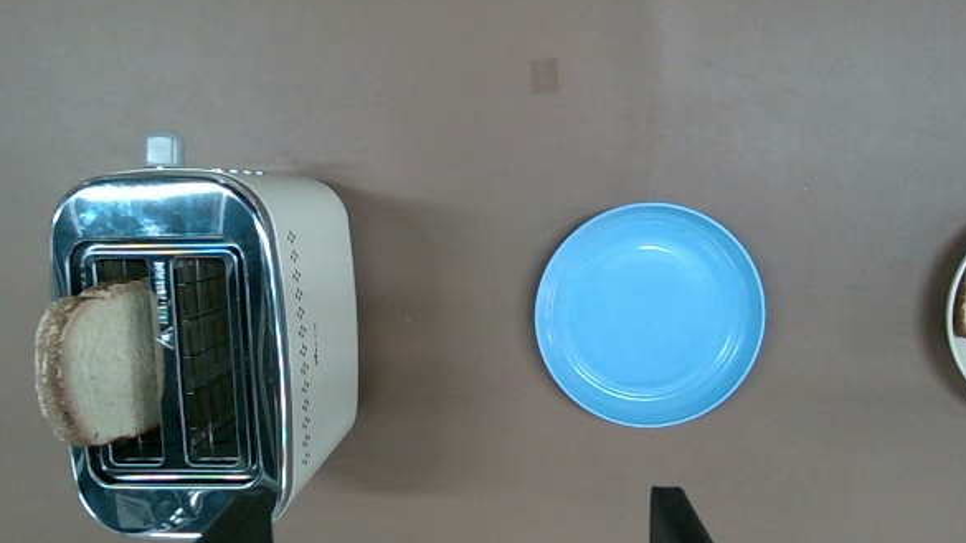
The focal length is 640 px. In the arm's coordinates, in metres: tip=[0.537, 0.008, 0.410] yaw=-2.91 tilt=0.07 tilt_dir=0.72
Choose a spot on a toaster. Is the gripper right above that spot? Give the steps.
Toaster: at (241, 254)
Going straight down, the gripper lands at: (524, 275)
Error right in the image ≈ -0.172 m
Error up in the image ≈ 0.041 m
Image right, in the arm's axes = (cos(yaw), sin(yaw)) = (cos(-2.91), sin(-2.91)) = (-0.973, -0.230)
Image up, in the arm's axes = (-sin(yaw), cos(yaw)) = (0.230, -0.973)
Move = error right × image right + error up × image up = -0.172 × (-0.973, -0.230) + 0.041 × (0.230, -0.973) = (0.177, 0.000) m
New position = tip + move = (0.537, 0.008) + (0.177, 0.000) = (0.714, 0.008) m
Distance to move = √(0.177² + 0.000²) = 0.177 m
Lined up (within 0.02 m)? 0.177 ≥ 0.02, so no
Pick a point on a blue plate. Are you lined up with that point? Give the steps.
Blue plate: at (649, 296)
Going straight down, the gripper lands at: (524, 275)
Error right in the image ≈ 0.111 m
Error up in the image ≈ -0.019 m
Image right, in the arm's axes = (cos(yaw), sin(yaw)) = (cos(-2.91), sin(-2.91)) = (-0.973, -0.230)
Image up, in the arm's axes = (-sin(yaw), cos(yaw)) = (0.230, -0.973)
Move = error right × image right + error up × image up = 0.111 × (-0.973, -0.230) + (-0.019) × (0.230, -0.973) = (-0.112, -0.007) m
New position = tip + move = (0.537, 0.008) + (-0.112, -0.007) = (0.425, 0.001) m
Distance to move = √((-0.112)² + (-0.007)²) = 0.112 m
Lined up (within 0.02 m)? 0.112 ≥ 0.02, so no
